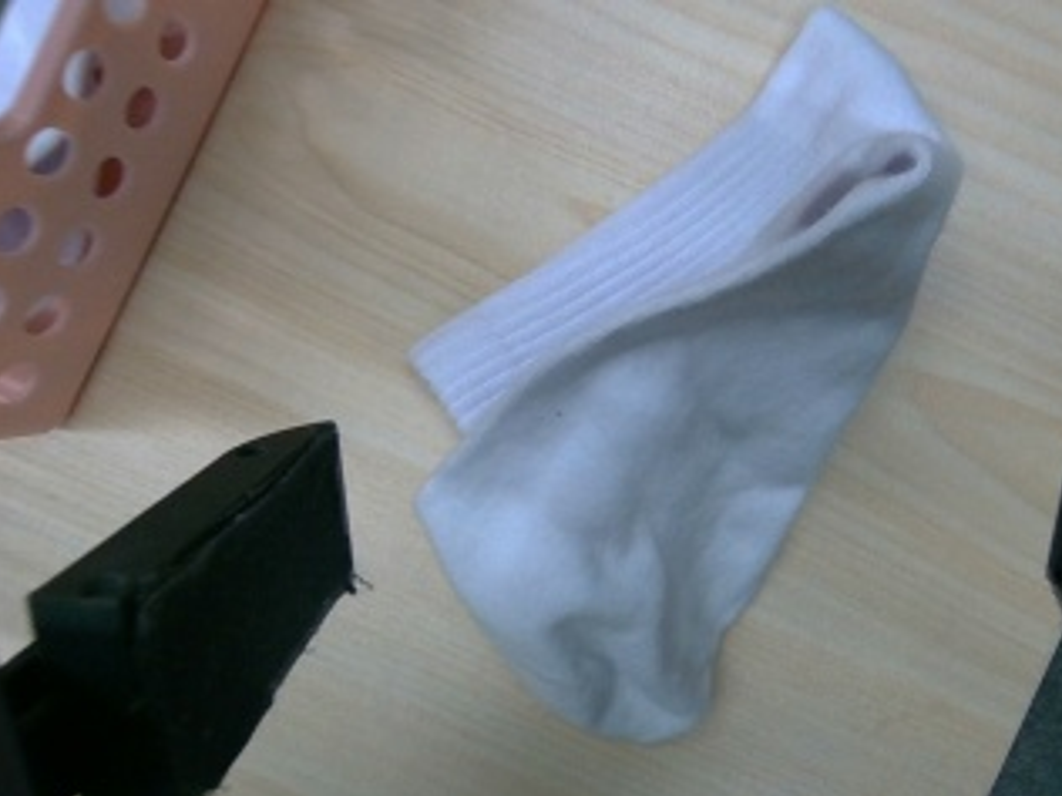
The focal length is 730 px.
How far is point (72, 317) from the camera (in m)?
0.149
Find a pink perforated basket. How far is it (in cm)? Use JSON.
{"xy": [52, 189], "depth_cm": 12.9}
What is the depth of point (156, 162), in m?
0.152
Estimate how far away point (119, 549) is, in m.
0.061
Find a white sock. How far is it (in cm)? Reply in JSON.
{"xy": [650, 381], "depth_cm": 13.3}
